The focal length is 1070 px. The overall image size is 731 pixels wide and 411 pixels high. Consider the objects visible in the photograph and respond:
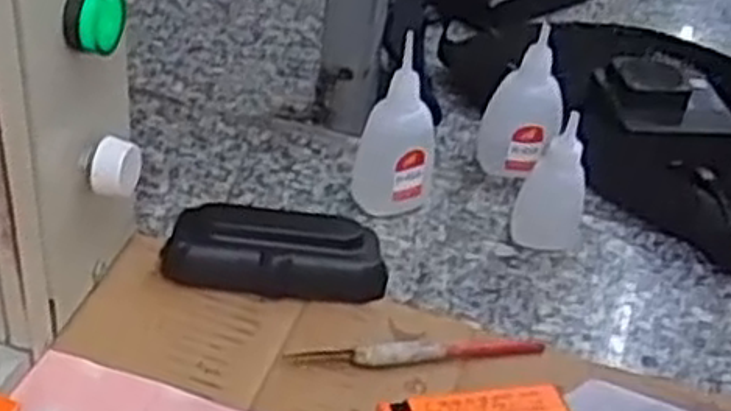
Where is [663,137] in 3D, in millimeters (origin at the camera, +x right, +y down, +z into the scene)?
(168, -38, 627)

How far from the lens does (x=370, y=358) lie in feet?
1.563

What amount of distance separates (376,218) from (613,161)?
0.478 feet

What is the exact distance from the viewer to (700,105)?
63.8 cm

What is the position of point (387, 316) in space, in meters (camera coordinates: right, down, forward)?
(0.010, 0.053, 0.506)

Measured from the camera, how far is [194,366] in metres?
0.469

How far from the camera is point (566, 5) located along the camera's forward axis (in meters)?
0.800

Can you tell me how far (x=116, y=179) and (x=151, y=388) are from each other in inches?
3.57

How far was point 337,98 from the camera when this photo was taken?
0.640 m

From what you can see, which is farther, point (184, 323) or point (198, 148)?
point (198, 148)

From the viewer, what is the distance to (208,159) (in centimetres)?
60.7

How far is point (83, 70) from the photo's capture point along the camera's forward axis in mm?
427

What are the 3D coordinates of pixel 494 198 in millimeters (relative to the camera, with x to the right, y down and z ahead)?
(72, -4, 606)

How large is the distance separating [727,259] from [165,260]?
289mm

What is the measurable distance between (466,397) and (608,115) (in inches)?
9.46

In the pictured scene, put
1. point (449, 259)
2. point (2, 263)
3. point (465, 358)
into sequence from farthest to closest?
point (449, 259)
point (465, 358)
point (2, 263)

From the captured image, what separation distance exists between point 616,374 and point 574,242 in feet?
0.330

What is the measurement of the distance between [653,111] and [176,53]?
0.300 metres

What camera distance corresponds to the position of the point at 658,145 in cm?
62.7

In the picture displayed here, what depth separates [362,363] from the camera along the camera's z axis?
47.6cm

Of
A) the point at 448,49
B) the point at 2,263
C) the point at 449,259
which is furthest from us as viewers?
the point at 448,49

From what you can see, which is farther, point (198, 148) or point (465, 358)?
point (198, 148)

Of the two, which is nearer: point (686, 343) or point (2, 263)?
point (2, 263)
